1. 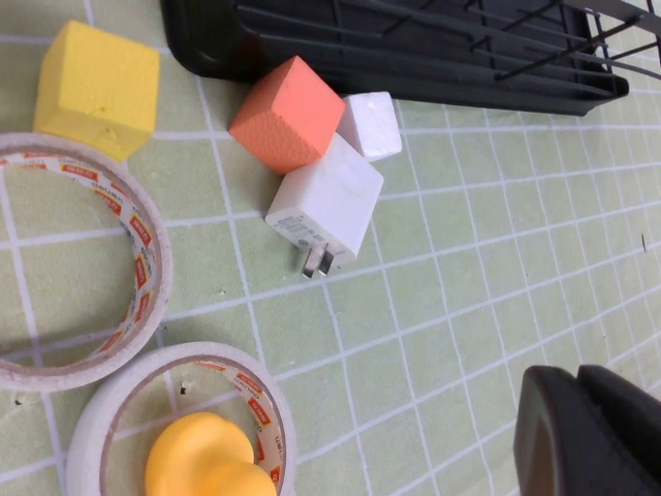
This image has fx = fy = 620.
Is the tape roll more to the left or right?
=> Left
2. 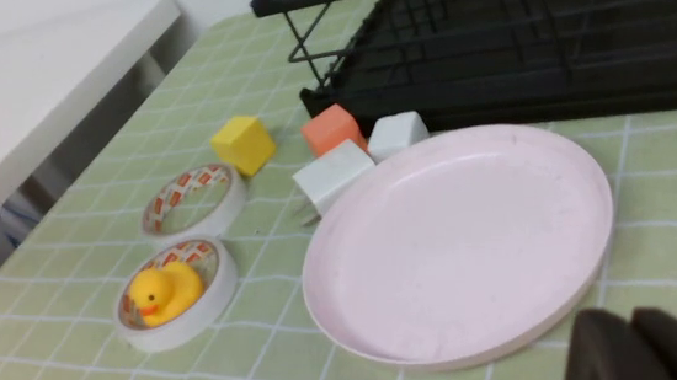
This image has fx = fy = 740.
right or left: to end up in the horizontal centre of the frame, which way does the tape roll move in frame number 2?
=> Right
